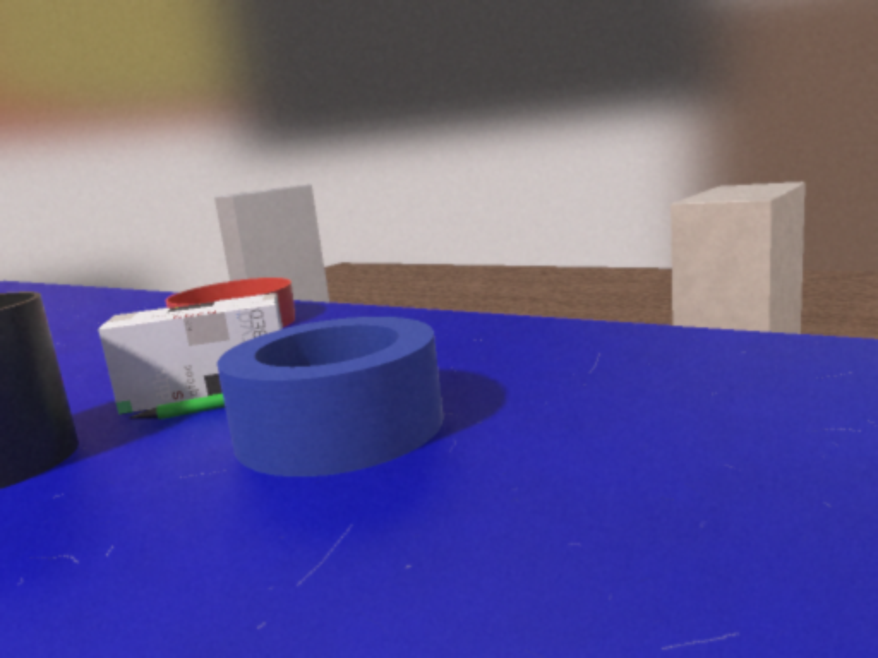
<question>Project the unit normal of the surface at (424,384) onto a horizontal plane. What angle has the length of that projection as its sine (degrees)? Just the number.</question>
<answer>90</answer>
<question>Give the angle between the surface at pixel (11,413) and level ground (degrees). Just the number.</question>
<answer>90</answer>
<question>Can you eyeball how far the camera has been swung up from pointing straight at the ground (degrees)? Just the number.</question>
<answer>75</answer>
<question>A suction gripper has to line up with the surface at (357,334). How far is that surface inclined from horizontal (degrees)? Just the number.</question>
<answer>88</answer>
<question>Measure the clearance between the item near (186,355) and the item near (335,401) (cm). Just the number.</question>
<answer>3.5</answer>
